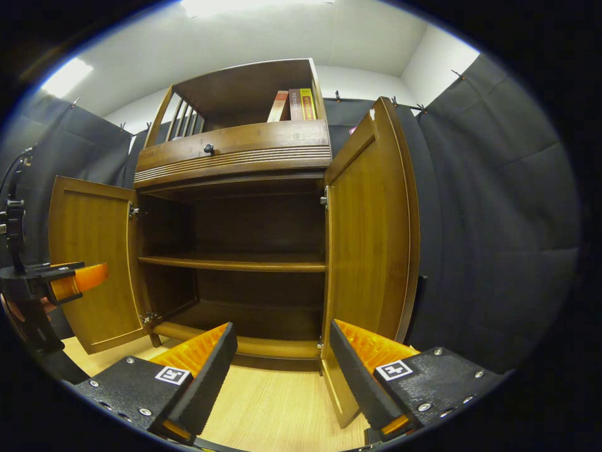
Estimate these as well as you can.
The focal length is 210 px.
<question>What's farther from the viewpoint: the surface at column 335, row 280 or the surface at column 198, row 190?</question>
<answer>Farther: the surface at column 198, row 190</answer>
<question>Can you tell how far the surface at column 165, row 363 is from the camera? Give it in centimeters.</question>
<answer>I'd say 6.4 centimetres.</answer>
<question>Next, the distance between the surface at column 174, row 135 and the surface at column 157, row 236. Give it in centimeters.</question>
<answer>It's about 52.0 centimetres.</answer>
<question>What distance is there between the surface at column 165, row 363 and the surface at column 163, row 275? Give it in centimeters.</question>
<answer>Close to 68.5 centimetres.</answer>
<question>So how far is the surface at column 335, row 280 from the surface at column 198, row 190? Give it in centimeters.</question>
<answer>47.0 centimetres</answer>
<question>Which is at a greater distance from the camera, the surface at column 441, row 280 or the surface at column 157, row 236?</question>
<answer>The surface at column 441, row 280, it's more distant.</answer>
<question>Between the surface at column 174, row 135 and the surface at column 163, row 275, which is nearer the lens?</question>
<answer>I'd say the surface at column 163, row 275.</answer>
